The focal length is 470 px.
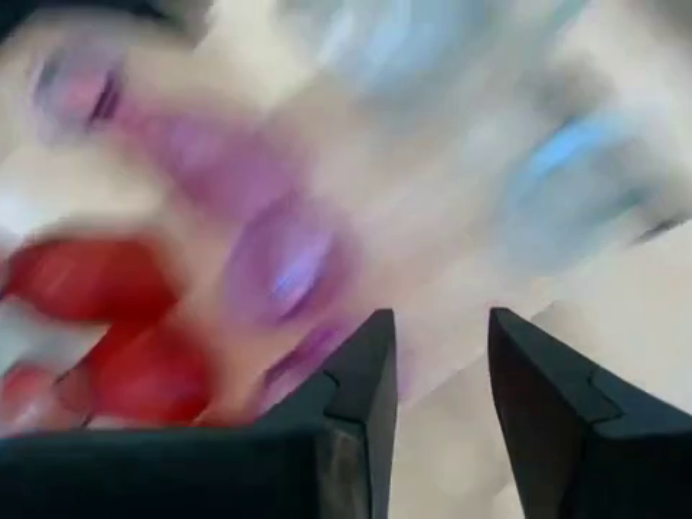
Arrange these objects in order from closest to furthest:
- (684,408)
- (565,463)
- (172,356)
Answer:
(565,463), (172,356), (684,408)

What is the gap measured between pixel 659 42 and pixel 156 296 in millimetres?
452

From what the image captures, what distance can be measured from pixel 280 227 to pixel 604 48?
0.335 meters

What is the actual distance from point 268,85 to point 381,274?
0.468 ft

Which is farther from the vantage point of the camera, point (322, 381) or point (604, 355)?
point (604, 355)

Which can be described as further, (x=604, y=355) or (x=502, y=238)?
(x=604, y=355)

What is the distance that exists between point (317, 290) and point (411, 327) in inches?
2.41

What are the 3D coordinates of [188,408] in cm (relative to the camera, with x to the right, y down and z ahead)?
(-8.5, 8.1, 26.2)

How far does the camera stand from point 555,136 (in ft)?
0.858

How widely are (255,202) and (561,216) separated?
177 millimetres

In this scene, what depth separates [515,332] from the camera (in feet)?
0.291

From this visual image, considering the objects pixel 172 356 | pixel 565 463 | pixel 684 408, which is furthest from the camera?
pixel 684 408

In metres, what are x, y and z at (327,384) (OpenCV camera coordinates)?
(-0.003, 0.019, 0.071)

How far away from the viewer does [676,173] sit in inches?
14.70

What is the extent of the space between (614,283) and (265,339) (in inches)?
11.50

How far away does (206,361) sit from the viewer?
0.277 metres

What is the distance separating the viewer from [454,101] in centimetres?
27.7

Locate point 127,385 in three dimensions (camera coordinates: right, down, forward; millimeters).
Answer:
(-104, 61, 234)

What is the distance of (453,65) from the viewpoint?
279mm

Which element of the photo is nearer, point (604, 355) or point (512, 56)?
point (512, 56)

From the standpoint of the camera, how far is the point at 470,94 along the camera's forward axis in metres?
0.276

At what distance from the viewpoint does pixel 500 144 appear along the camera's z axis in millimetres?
269

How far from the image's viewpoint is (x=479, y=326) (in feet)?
0.854
